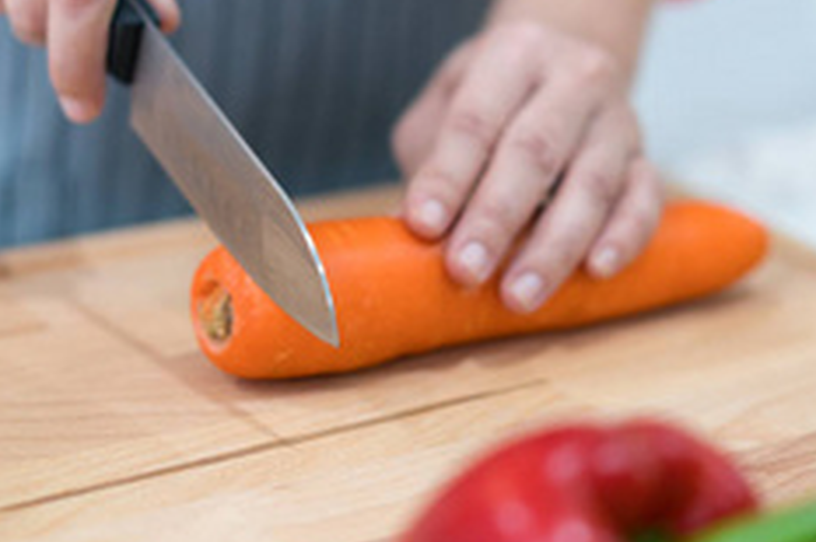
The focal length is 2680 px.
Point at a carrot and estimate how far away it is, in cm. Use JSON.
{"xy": [439, 305], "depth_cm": 95.8}
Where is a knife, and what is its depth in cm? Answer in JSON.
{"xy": [218, 169], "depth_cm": 92.0}
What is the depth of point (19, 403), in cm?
91.7
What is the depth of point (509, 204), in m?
0.976
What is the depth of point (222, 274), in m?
0.943
